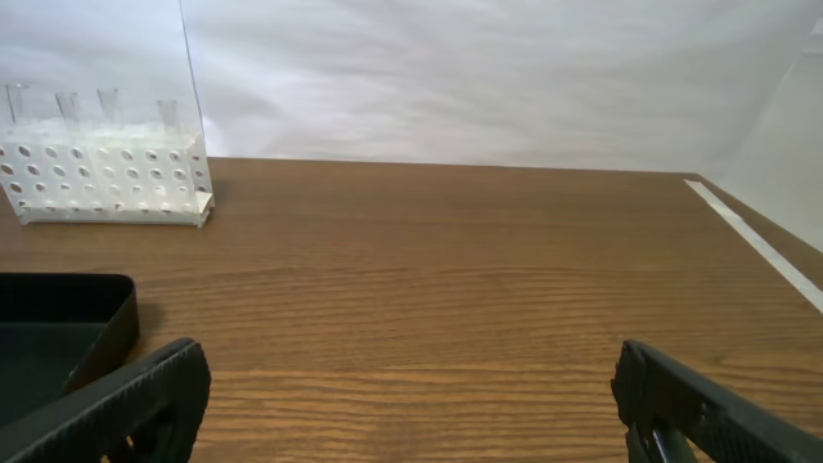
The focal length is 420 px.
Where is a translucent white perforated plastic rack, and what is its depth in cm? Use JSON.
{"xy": [93, 175], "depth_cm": 40.5}
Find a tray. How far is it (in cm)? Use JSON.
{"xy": [70, 326], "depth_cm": 31.3}
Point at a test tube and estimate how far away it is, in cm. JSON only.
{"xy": [167, 104], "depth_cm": 54.4}
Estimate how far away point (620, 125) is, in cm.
63.7
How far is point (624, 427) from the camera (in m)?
0.28
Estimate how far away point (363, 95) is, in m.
0.57
